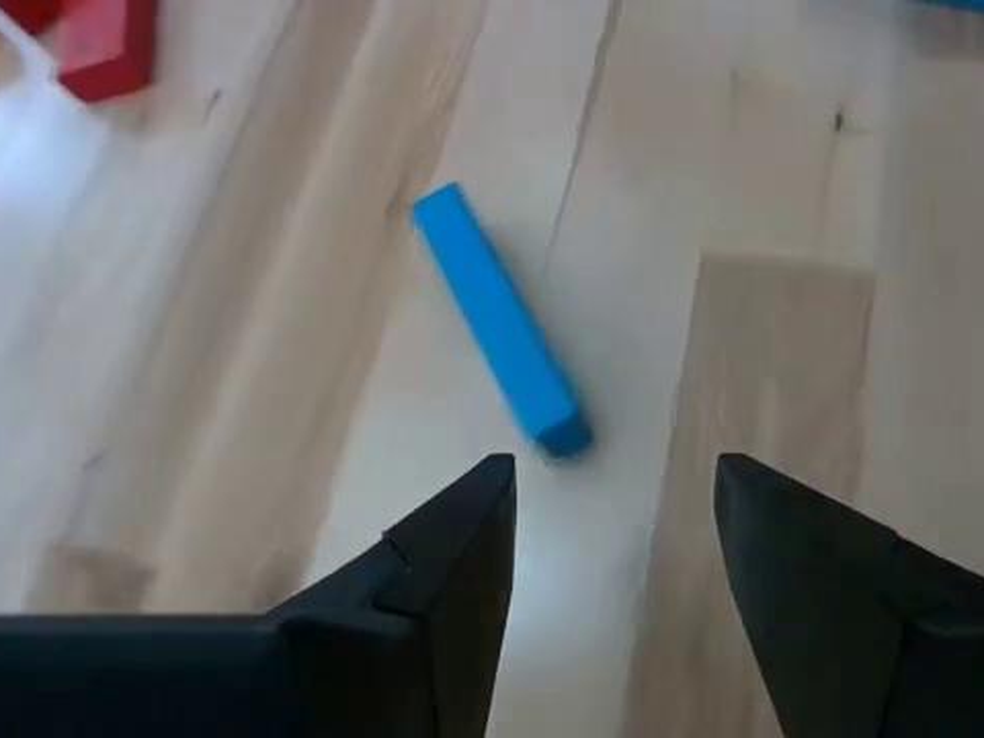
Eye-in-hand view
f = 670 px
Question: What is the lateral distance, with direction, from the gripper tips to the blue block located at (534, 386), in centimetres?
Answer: 1.4cm left

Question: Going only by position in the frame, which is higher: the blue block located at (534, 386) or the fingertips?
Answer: the blue block located at (534, 386)

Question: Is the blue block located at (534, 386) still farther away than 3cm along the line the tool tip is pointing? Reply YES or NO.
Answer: YES

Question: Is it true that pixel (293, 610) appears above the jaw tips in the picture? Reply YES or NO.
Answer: NO

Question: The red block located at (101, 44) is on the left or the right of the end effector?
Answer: left

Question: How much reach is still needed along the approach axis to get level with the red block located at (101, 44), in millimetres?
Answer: around 171mm

